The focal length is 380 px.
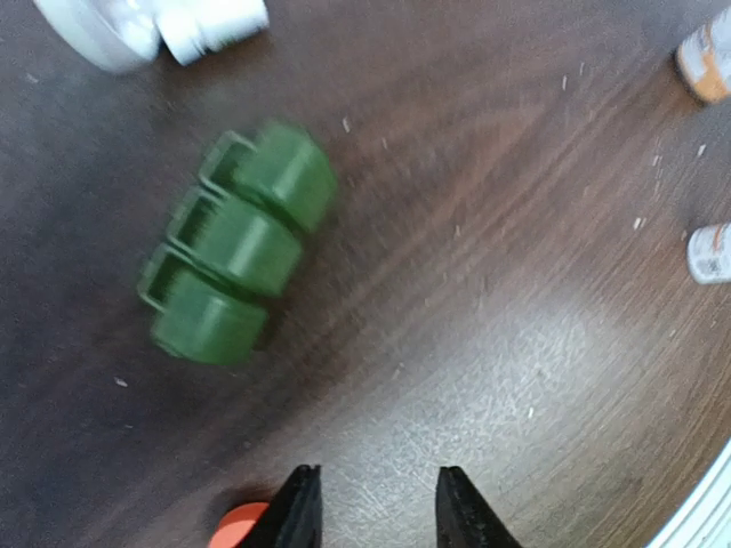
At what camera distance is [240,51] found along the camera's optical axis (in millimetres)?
166

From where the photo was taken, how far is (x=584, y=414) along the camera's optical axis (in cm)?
17.1

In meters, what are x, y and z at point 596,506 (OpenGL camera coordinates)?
(0.125, -0.126, -0.169)

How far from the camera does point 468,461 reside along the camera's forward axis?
0.16 m

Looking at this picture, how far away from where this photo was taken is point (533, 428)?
168 millimetres

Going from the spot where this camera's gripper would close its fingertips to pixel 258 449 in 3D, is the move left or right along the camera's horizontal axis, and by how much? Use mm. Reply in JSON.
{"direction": "left", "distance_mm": 53}

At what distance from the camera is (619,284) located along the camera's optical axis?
0.584 feet

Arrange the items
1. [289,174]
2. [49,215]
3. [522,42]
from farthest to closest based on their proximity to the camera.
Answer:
[522,42] → [49,215] → [289,174]

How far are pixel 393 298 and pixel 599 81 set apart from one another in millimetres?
185

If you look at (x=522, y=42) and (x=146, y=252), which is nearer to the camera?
(x=146, y=252)

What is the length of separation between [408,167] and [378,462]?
13.5 cm

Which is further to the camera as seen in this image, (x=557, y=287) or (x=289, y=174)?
(x=557, y=287)

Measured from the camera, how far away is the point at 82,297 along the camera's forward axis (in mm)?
151

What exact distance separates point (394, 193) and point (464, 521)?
135 mm

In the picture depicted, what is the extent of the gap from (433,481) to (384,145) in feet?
0.52

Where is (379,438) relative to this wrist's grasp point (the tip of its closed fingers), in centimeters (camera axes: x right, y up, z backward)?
(0.1, -1.5, -6.8)

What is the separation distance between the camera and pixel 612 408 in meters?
0.17

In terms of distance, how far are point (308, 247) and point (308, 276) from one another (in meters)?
0.01

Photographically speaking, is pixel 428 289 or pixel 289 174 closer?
pixel 289 174

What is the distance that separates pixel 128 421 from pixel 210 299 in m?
0.09

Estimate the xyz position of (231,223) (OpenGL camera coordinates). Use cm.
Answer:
(-4.7, 2.0, -11.8)

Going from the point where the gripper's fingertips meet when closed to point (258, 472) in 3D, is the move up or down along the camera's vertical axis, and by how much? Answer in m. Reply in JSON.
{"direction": "down", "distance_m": 0.031}

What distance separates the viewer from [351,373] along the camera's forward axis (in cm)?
16.2

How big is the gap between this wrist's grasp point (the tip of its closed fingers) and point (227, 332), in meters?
0.07

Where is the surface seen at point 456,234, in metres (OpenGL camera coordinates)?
(0.036, 0.023, -0.170)

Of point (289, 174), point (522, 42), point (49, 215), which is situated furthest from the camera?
point (522, 42)

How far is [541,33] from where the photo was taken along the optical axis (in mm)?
185
